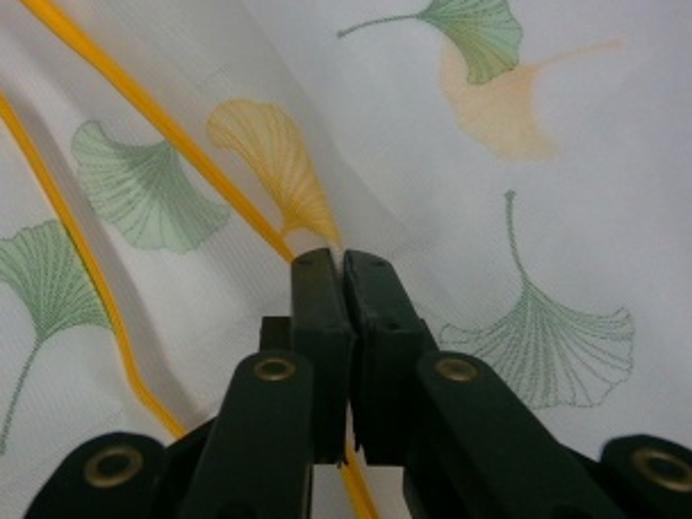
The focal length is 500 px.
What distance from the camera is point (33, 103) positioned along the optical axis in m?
0.145

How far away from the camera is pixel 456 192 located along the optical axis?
0.564 feet

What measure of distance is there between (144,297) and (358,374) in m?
0.072

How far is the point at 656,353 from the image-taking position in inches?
6.33

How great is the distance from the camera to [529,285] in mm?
165

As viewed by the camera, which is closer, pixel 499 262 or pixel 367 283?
pixel 367 283

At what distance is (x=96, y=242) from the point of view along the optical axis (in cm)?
13.0

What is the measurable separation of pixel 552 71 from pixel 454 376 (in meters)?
0.153

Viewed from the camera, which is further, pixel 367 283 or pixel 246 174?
pixel 246 174

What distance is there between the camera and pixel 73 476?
0.171 feet

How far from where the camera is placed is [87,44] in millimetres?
153

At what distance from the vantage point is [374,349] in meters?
0.077

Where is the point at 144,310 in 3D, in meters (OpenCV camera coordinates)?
(-0.053, 0.013, 0.126)

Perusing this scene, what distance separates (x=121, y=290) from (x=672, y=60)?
0.199m

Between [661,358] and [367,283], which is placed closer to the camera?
[367,283]

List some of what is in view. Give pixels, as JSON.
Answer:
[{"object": "hanger wire", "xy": [53, 194]}]

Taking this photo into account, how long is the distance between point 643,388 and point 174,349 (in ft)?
0.456

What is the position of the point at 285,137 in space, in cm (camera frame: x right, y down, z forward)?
(-1.9, -3.9, 15.6)
